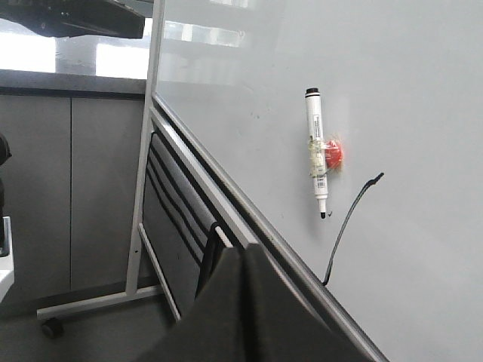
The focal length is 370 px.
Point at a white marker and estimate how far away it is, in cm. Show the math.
Location: (312, 96)
Edge pixels: (312, 88), (322, 218)
Apparent span = √((322 - 312)² + (218 - 88)²) = 130 px
Physical span ≈ 13.9 cm
Distance from the camera = focal length × physical span / apparent span = 370 × 13.9 / 130 = 39.6 cm
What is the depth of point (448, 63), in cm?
28.6
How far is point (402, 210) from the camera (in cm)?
32.9
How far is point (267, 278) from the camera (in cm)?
9.0
